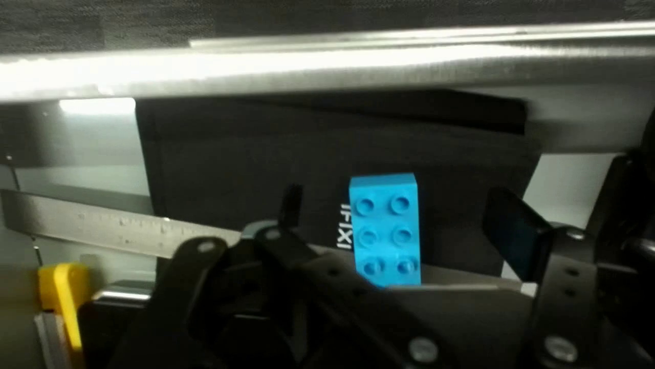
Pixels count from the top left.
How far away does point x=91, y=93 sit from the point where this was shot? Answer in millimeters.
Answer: Around 145 mm.
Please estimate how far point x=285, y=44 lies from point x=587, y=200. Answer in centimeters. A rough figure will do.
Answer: They're about 20 cm apart.
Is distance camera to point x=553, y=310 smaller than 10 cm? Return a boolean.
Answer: true
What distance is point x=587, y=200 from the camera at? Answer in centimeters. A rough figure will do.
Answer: Estimated at 23 cm.
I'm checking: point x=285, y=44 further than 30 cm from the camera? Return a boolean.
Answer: false
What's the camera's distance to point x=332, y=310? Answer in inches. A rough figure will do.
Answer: Around 3 in.
